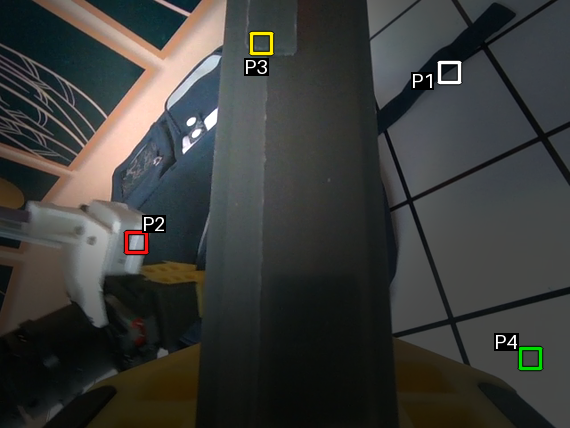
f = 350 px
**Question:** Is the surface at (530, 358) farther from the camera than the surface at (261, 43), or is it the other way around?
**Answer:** the surface at (530, 358)

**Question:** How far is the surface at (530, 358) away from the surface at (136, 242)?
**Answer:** 25.7 centimeters

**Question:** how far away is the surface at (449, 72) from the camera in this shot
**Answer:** 30.5 centimeters

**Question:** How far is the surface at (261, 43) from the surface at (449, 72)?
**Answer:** 30.2 centimeters

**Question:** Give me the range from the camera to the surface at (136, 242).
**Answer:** 23.3 centimeters

